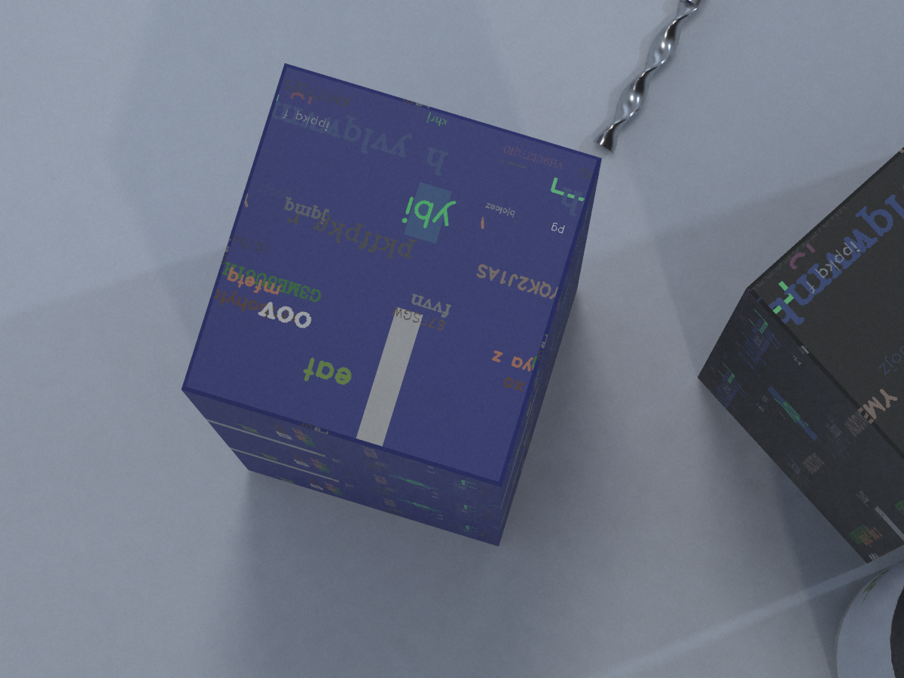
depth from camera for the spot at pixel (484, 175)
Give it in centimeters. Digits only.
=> 69.9
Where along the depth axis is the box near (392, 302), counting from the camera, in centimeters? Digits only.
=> 69.6
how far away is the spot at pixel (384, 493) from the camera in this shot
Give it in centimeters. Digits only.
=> 81.6
